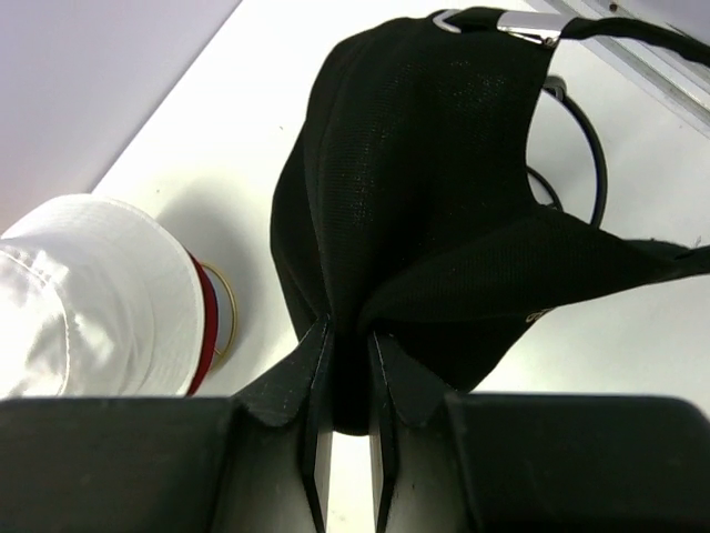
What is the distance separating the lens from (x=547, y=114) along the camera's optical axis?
1.310 ft

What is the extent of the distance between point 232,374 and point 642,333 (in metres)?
0.41

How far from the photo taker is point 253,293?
50.4cm

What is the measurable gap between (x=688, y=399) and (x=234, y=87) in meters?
0.56

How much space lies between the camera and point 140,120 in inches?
23.14

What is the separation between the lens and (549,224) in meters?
0.13

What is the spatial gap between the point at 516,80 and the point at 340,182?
66mm

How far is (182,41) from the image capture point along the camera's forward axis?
0.54 m

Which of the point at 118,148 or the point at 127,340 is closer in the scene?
the point at 127,340

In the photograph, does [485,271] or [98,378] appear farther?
[98,378]

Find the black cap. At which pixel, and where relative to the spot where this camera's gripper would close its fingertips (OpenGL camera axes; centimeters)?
(433, 200), offset (3.0, 4.0, 0.4)

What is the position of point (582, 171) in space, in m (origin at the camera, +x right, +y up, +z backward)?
(0.204, 0.083, -0.384)

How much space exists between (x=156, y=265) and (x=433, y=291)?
33.4cm

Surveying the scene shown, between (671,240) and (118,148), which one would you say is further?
(118,148)

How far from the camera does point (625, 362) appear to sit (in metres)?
0.36

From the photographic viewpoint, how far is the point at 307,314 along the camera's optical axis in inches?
5.75

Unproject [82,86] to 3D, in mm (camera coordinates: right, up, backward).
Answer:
(-316, 209, -505)

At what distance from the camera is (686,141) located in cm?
35.6
